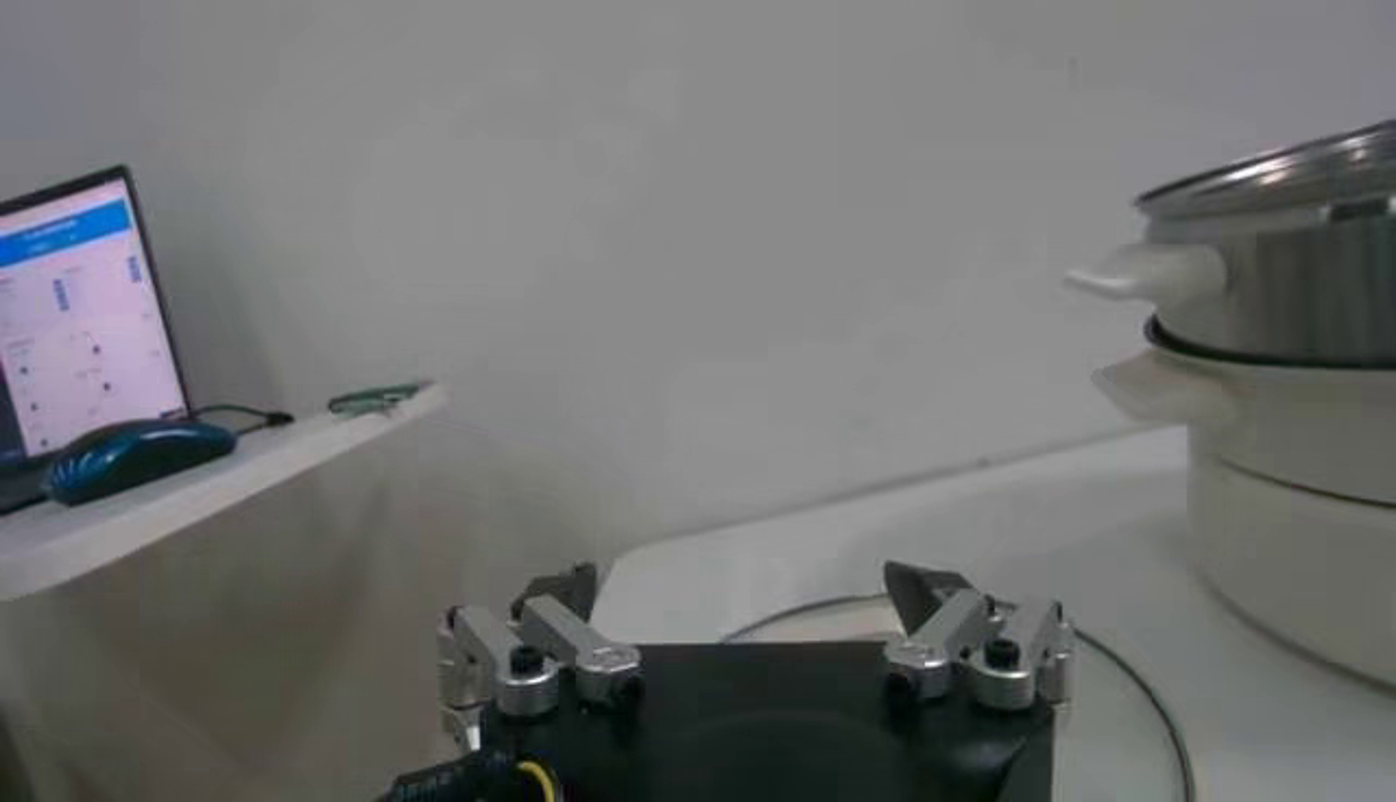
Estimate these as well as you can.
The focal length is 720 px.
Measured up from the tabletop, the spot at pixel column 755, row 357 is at 14.9cm.
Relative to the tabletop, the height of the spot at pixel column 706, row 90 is 38.8cm.
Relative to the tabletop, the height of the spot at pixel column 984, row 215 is 22.0cm.
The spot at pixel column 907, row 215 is 23.7cm above the tabletop.
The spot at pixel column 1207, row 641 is 0.0cm above the tabletop.
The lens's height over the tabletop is 25.4cm.
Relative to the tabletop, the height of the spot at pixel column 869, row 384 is 9.8cm.
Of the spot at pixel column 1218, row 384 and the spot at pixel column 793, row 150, the spot at pixel column 793, row 150 is higher.
